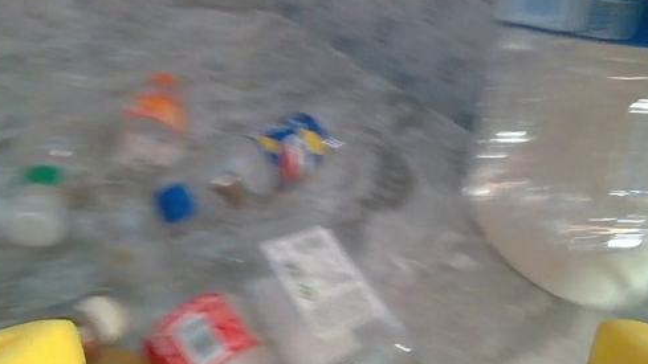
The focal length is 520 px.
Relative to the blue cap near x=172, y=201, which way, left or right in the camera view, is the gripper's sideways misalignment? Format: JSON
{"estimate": "right"}
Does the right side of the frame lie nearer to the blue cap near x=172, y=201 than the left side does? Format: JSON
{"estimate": "no"}
